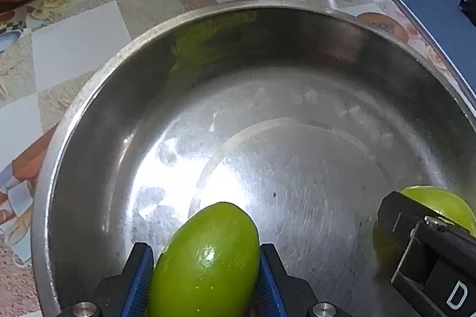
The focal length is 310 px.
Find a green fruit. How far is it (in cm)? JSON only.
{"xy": [204, 277], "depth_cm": 9.4}
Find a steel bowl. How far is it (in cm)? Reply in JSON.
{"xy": [289, 112], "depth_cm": 16.6}
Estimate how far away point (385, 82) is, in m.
0.160
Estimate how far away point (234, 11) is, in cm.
15.2
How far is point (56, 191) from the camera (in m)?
0.117
